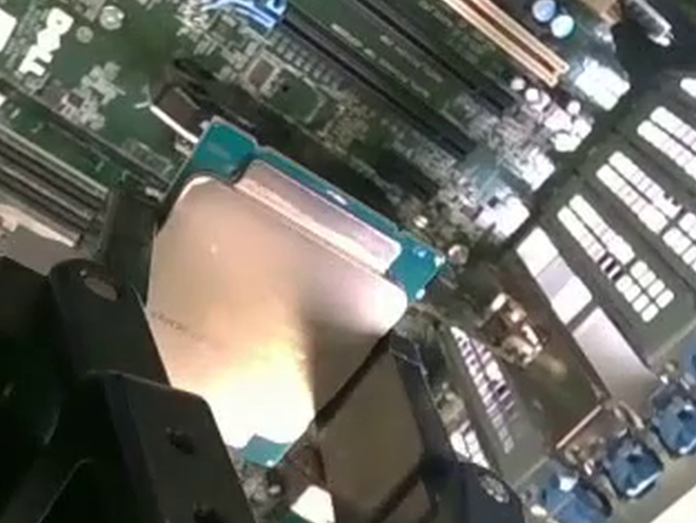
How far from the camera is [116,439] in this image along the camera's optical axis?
8.0 cm

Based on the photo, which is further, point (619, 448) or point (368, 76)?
point (368, 76)

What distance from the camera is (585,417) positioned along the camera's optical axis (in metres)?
0.283

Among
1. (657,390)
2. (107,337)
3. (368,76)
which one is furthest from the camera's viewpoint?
(368,76)

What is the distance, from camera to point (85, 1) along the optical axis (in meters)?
0.307

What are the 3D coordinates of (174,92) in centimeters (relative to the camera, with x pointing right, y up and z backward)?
(-5.1, 5.0, -25.9)

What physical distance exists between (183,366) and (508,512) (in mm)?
58

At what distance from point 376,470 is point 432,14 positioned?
0.739 ft

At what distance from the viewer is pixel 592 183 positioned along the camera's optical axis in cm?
34.8

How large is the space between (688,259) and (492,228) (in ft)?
0.316

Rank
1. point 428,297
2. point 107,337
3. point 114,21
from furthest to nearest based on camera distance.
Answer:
1. point 428,297
2. point 114,21
3. point 107,337

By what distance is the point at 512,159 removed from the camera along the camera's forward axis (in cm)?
35.6

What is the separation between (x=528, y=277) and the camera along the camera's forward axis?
1.151 ft

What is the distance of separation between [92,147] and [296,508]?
0.590 ft

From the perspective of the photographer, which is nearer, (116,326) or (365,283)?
(116,326)

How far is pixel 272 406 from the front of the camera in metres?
0.151

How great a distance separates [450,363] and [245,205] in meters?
0.244

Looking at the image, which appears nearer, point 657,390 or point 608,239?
point 657,390

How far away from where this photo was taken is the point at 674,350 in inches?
10.75

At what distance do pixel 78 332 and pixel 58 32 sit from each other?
242 mm

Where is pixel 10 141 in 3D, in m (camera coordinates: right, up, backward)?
(-0.127, 0.046, -0.323)

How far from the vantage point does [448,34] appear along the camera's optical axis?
328 mm

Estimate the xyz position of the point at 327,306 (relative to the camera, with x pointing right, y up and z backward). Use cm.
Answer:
(-0.3, -0.7, -14.4)
